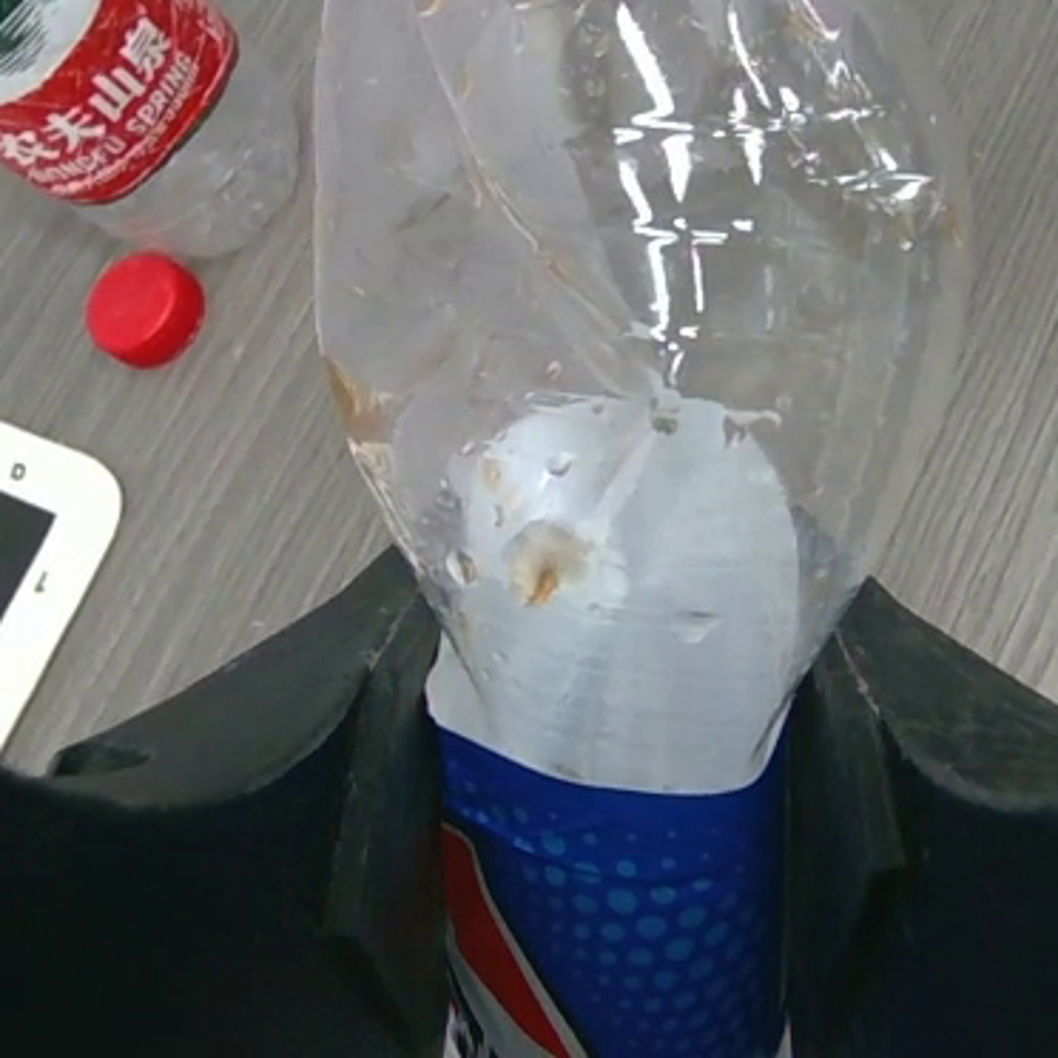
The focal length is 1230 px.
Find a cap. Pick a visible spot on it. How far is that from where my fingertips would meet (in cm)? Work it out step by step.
Where the fingertips would meet: at (613, 529), depth ≈ 14.9 cm
Cap: at (149, 297), depth ≈ 33.9 cm
Forward = object depth - fingertip depth = 33.9 - 14.9 = 19.0 cm
Right of the fingertips ≈ -13.2 cm
Down from the fingertips ≈ -4.1 cm
Straight-line distance = sqrt(forward^2 + right^2 + down^2) = sqrt(19.0^2 + (-13.2)^2 + (-4.1)^2) = 23.5 cm
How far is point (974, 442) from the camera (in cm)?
27.5
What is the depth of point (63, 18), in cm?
26.6
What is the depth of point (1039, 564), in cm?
26.1
